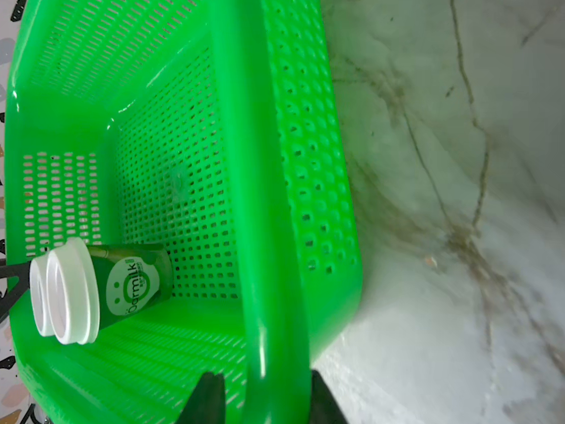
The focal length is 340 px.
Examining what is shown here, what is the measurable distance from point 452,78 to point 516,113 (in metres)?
0.03

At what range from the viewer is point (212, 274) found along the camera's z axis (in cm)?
24.6

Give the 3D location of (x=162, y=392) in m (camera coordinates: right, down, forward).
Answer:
(-0.059, 0.081, 0.166)

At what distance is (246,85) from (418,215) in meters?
0.10

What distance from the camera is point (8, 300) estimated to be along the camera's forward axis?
0.976 ft

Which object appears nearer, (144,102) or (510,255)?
(510,255)

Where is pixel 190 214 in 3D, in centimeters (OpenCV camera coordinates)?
(-7.3, 0.1, 26.2)

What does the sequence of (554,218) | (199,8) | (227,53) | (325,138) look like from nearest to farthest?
(227,53) < (554,218) < (325,138) < (199,8)

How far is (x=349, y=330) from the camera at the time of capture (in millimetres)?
174

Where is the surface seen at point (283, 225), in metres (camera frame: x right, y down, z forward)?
(0.000, 0.003, 0.078)

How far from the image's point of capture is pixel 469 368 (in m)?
0.14

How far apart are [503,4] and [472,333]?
11.3 centimetres

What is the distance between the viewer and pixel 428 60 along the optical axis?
0.14 meters

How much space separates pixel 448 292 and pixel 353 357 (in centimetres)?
5.7

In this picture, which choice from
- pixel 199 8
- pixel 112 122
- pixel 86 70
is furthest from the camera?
pixel 112 122

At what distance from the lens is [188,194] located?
0.864 feet

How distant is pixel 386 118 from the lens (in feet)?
0.51

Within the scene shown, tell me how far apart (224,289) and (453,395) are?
14.1 centimetres

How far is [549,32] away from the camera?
0.383 feet

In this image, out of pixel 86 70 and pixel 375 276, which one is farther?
pixel 86 70

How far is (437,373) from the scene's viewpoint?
0.15 metres

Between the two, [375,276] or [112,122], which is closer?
[375,276]

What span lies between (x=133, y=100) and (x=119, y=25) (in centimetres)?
8.4
